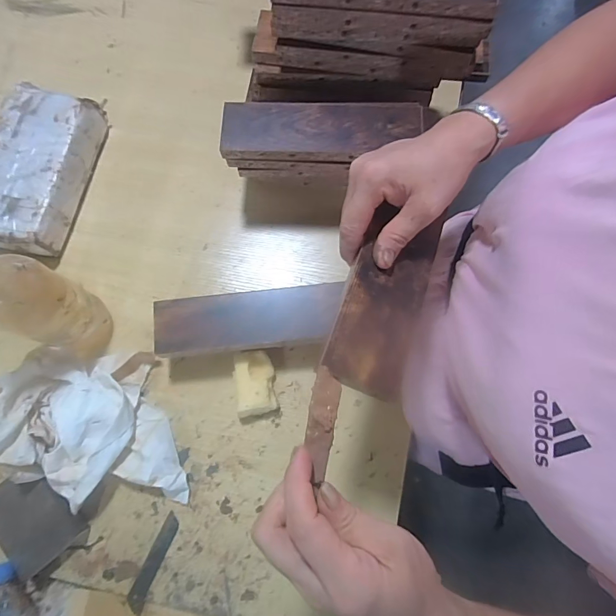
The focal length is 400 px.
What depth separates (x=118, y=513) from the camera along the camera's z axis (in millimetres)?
453

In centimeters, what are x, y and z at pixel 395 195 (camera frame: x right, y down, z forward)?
(6.4, -8.2, 29.2)

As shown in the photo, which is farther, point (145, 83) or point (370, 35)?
point (145, 83)

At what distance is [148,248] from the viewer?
20.87 inches

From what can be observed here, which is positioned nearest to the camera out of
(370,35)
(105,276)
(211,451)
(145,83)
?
(370,35)

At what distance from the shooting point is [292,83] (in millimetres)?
484

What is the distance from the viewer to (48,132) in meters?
0.502

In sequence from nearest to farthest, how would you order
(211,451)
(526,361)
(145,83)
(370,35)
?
(526,361) → (370,35) → (211,451) → (145,83)

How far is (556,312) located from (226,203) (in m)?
0.425

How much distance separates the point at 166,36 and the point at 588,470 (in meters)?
0.729

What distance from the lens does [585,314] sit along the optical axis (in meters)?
0.224

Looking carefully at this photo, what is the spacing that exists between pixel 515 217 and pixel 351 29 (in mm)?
273

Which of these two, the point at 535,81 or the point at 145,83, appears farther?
the point at 145,83

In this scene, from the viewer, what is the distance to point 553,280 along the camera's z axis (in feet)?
0.795

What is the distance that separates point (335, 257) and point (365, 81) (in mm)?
210

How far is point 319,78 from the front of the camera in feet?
1.556

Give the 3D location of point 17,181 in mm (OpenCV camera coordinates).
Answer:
(-351, -153, 483)

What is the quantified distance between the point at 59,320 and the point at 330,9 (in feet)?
1.341

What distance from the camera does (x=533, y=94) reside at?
319mm

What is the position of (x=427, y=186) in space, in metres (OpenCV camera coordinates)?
(0.086, -0.087, 0.289)

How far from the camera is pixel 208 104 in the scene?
57.6 centimetres

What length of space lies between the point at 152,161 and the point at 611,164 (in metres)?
0.529

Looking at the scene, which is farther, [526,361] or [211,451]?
[211,451]
